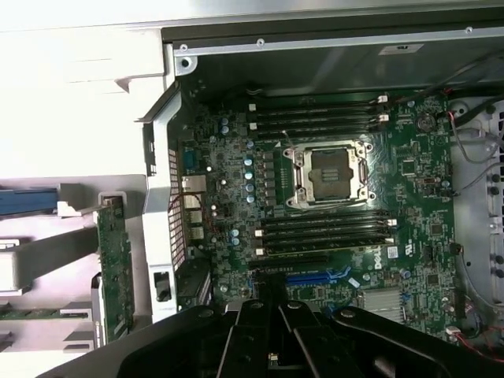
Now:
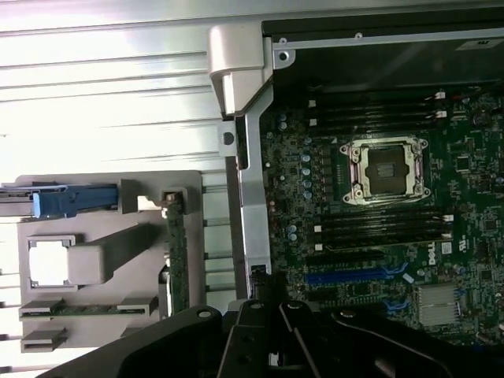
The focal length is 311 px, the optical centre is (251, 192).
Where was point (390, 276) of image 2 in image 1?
[333, 280]
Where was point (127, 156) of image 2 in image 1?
[73, 160]
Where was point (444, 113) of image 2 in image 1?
[386, 116]
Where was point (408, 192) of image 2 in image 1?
[352, 196]
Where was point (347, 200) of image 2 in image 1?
[291, 204]
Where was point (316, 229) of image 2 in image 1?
[257, 233]
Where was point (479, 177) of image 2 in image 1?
[424, 181]
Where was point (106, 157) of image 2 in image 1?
[53, 160]
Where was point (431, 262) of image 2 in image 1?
[377, 266]
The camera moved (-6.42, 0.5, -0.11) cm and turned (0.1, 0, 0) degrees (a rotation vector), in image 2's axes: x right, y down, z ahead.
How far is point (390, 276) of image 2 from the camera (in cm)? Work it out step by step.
In image 1: (333, 280)
Lens distortion: small
Corrected for the turn = (333, 280) rotated by (-0.1, 0, 0) degrees = (333, 281)
Disparity in x = 333 - 390 = -57 px
Pixels from centre = 333 - 251 = 82 px
Depth = (focal length * move right - pixels from centre * move ahead) / disparity = (311 * (-6.42) - 82 * (-0.11)) / (-57) = (-1996.62 - (-9.02)) / (-57) = -1987.6 / (-57) = 34.9 cm
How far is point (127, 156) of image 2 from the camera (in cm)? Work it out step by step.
In image 1: (73, 160)
Lens distortion: small
Corrected for the turn = (73, 160) rotated by (-0.1, 0, 0) degrees = (73, 161)
Disparity in x = 73 - 127 = -54 px
Pixels from centre = 73 - 251 = -178 px
Depth = (focal length * move right - pixels from centre * move ahead) / disparity = (311 * (-6.42) - (-178) * (-0.11)) / (-54) = (-1996.62 - 19.58) / (-54) = -2016.2 / (-54) = 37.3 cm
